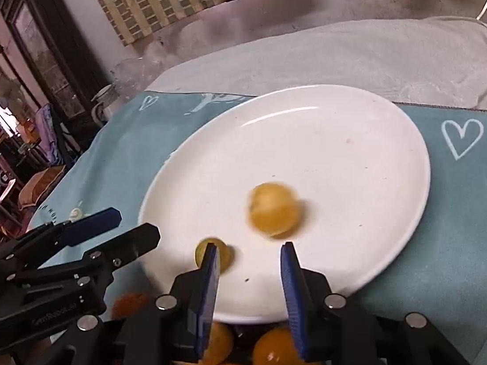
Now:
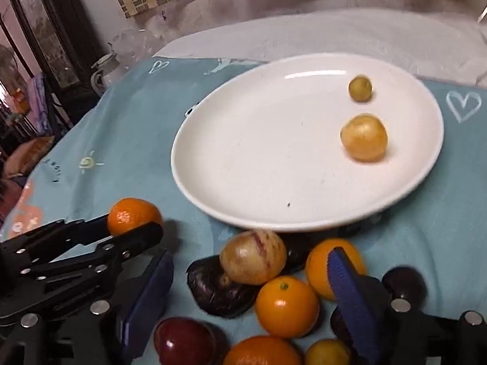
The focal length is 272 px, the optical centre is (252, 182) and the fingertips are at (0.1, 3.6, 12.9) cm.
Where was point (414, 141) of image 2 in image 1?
[398, 191]
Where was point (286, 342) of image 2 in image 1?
out of view
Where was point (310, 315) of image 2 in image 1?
out of view
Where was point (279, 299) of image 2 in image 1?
out of view
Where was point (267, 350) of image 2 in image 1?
out of view
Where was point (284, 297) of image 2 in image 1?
out of view
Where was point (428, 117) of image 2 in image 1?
[414, 159]
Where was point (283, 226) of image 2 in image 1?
[239, 318]
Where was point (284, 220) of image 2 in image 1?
[241, 308]
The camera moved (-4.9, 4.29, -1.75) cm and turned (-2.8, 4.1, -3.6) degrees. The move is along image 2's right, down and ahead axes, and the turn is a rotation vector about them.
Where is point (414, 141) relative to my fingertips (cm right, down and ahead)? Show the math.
In image 1: (398, 191)
Lens distortion: too large to triangulate
Depth by eye ≈ 20.2 cm
Right of the camera ≈ 13.9 cm
Down from the camera ≈ -3.6 cm
Offset = (right, down, depth) - fingertips = (13.9, -3.6, 20.2) - (0.1, 3.6, 12.9) = (13.8, -7.2, 7.3) cm
Between the fingers? no
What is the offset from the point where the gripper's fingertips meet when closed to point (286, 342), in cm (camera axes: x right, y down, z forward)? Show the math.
In image 1: out of view, so can't triangulate
Depth by eye ≈ 13.2 cm
Right of the camera ≈ 1.9 cm
Down from the camera ≈ 8.9 cm
Offset = (right, down, depth) - fingertips = (1.9, 8.9, 13.2) - (0.1, 3.6, 12.9) = (1.8, 5.3, 0.3) cm
Between the fingers? no
